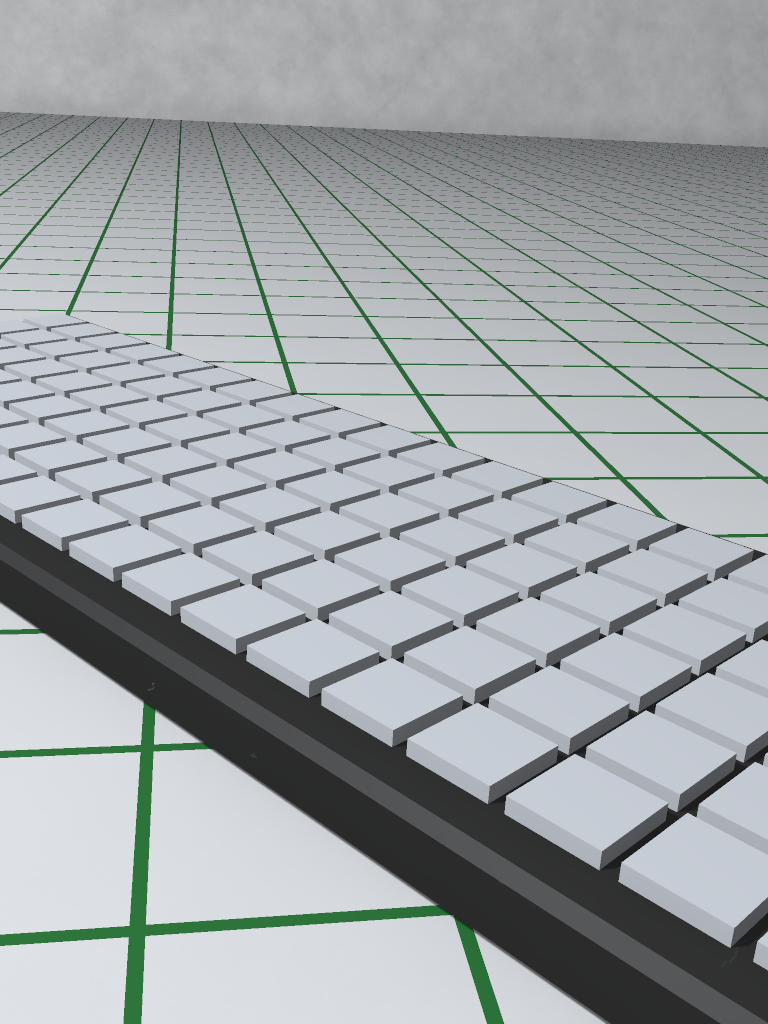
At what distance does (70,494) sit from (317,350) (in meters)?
0.23

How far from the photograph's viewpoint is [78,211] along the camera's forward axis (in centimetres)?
82.3

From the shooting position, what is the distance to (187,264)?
0.64 meters

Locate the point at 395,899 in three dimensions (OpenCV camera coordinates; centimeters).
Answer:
(0.2, 5.5, 16.4)

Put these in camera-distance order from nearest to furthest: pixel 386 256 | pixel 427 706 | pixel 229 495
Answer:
pixel 427 706
pixel 229 495
pixel 386 256

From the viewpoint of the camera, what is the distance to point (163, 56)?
6.316 ft

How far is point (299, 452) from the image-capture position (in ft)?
0.97

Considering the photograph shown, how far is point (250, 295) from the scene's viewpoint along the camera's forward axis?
0.57m

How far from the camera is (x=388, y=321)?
53.0 centimetres

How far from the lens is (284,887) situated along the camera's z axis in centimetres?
16.5

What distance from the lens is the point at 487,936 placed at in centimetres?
15.5

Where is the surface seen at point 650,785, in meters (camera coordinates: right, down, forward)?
(0.038, 0.039, 0.166)

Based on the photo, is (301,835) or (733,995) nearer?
(733,995)

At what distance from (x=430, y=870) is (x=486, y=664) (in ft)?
0.14

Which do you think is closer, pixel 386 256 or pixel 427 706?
pixel 427 706

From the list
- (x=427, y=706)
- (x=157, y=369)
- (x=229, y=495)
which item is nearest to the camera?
(x=427, y=706)

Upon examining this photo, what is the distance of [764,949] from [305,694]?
8.1cm

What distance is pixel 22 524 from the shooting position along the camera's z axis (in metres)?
0.25

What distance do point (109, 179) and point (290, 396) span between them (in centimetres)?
76.9

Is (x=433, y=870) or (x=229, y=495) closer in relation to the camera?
(x=433, y=870)

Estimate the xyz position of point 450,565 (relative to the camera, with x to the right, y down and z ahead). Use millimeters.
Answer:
(14, 11, 239)

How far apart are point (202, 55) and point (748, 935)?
2001 mm

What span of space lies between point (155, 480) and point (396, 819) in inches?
5.35
